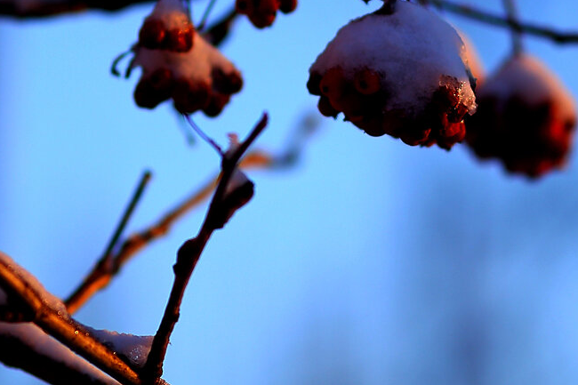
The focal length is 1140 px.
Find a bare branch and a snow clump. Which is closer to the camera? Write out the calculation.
Bare branch: at (197, 244), depth ≈ 35.5 cm
Snow clump: at (398, 77), depth ≈ 39.2 cm
Depths: 35.5 < 39.2
Answer: bare branch
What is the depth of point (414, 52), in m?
0.39
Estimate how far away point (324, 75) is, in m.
0.40
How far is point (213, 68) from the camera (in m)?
0.49
